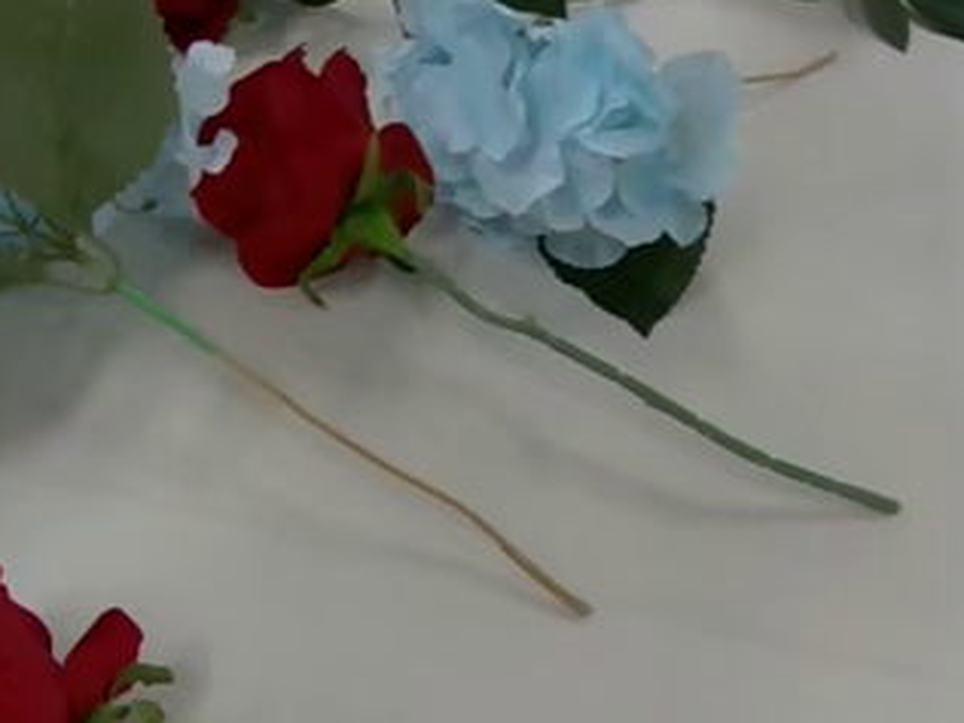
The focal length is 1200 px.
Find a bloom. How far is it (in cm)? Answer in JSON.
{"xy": [587, 141], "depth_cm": 47.4}
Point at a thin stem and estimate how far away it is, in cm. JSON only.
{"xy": [126, 291], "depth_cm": 45.0}
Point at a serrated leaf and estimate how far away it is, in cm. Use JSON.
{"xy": [59, 65], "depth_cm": 39.0}
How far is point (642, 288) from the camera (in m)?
0.52
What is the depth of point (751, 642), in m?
0.43
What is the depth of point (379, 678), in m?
0.40
